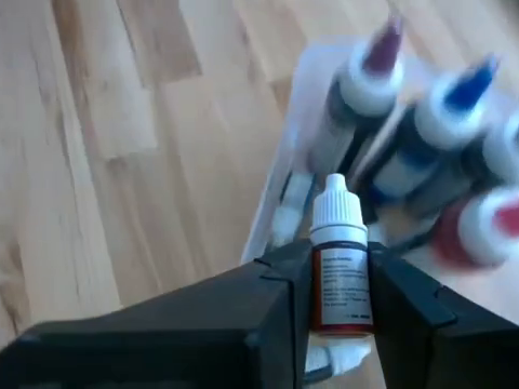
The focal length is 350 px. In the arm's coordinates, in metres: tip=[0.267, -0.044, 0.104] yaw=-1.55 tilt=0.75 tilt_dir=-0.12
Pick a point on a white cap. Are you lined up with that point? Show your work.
White cap: pixel (336, 225)
Going straight down, the gripper lands at: (341, 254)
Gap right in the picture ~ -0.005 m
Gap up in the picture ~ 0.006 m
Picture right, in the arm's axes = (cos(yaw), sin(yaw)) = (cos(-1.55), sin(-1.55)) = (0.021, -1.000)
Picture up, in the arm's axes = (-sin(yaw), cos(yaw)) = (1.000, 0.021)
Move = gap right * picture right + gap up * picture up = -0.005 * (0.021, -1.000) + 0.006 * (1.000, 0.021) = (0.006, 0.005) m
Target = tip + move = (0.267, -0.044) + (0.006, 0.005) = (0.273, -0.039) m
Length of the move = sqrt(0.006**2 + 0.005**2) = 0.008 m
Lined up (within 0.02 m)? 0.008 < 0.02, so yes
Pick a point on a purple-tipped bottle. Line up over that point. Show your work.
Purple-tipped bottle: pixel (368, 82)
Going straight down, the gripper lands at: (341, 254)
Gap right in the picture ~ 0.018 m
Gap up in the picture ~ 0.081 m
Picture right, in the arm's axes = (cos(yaw), sin(yaw)) = (cos(-1.55), sin(-1.55)) = (0.021, -1.000)
Picture up, in the arm's axes = (-sin(yaw), cos(yaw)) = (1.000, 0.021)
Move = gap right * picture right + gap up * picture up = 0.018 * (0.021, -1.000) + 0.081 * (1.000, 0.021) = (0.081, -0.016) m
Target = tip + move = (0.267, -0.044) + (0.081, -0.016) = (0.348, -0.060) m
Length of the move = sqrt(0.081**2 + (-0.016)**2) = 0.083 m
Lined up before moving (within 0.02 m)? 0.083 >= 0.02, so no
